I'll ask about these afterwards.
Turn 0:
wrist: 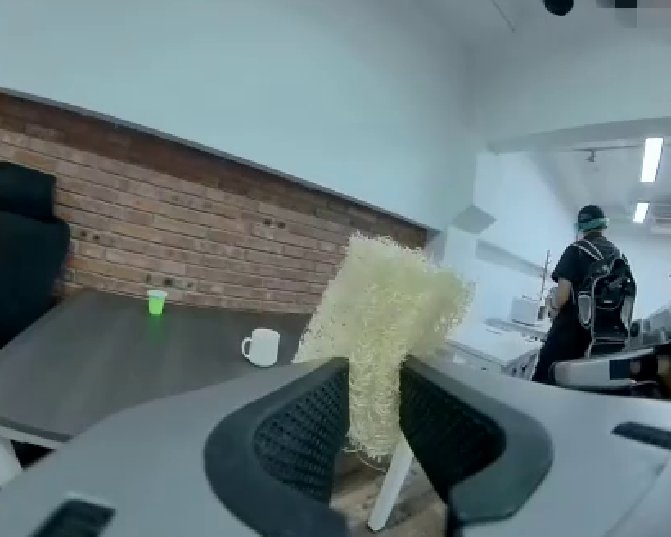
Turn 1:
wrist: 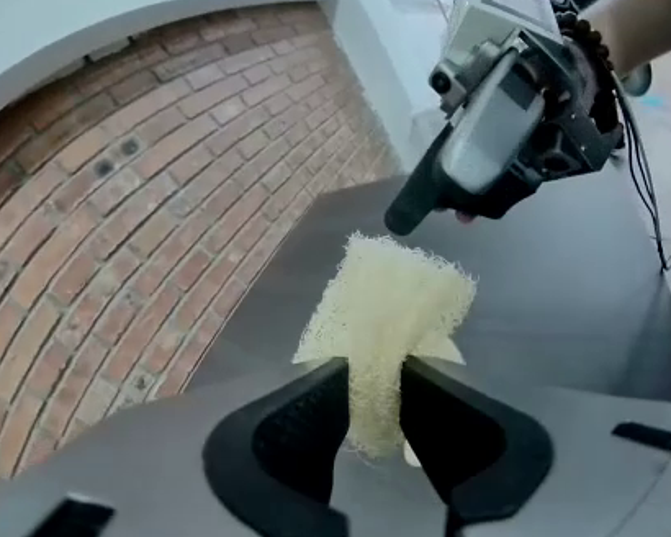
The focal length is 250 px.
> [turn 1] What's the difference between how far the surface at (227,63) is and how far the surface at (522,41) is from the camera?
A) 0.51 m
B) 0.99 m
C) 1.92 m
A) 0.51 m
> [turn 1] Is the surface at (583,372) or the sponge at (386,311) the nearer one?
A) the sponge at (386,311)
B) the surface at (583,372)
A) the sponge at (386,311)
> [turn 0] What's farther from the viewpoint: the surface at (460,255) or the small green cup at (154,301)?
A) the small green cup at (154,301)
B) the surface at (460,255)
B) the surface at (460,255)
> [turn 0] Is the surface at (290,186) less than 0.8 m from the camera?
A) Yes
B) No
B) No
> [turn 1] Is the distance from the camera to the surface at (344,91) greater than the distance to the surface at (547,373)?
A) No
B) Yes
B) Yes
